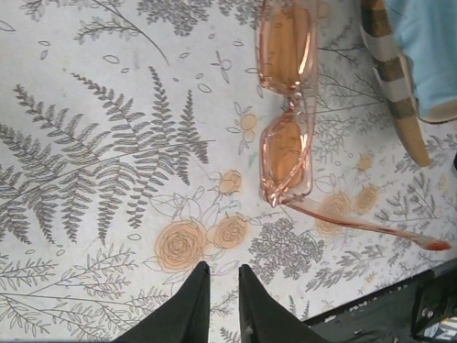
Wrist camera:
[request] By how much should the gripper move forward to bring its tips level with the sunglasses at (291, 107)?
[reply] roughly 16.7 centimetres
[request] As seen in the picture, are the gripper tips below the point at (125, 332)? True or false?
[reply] false
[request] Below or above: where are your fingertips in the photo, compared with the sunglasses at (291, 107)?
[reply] below
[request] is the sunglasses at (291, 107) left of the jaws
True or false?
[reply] false
